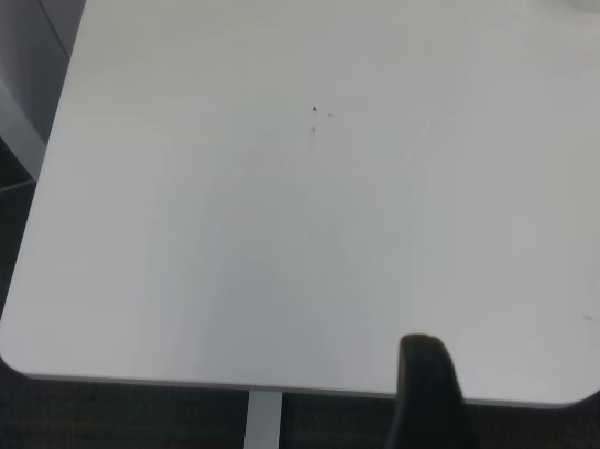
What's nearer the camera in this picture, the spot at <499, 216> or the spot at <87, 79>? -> The spot at <499, 216>.
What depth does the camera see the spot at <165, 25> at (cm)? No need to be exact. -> ~63 centimetres.
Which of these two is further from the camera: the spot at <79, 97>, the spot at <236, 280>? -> The spot at <79, 97>.
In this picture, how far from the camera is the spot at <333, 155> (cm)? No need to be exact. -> ~56 centimetres.
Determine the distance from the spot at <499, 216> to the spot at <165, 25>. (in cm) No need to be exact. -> ~35 centimetres.
